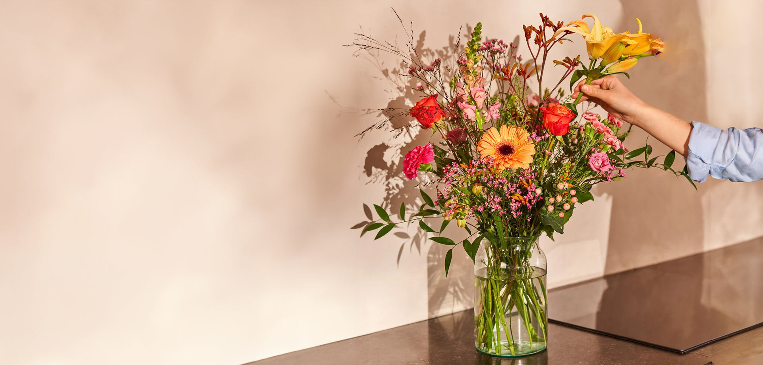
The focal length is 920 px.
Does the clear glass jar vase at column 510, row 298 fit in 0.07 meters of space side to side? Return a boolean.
False
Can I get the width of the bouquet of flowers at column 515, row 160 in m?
0.55 meters.
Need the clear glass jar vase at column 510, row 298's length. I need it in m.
0.21 meters.
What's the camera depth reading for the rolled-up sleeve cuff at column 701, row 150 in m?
1.57 meters.
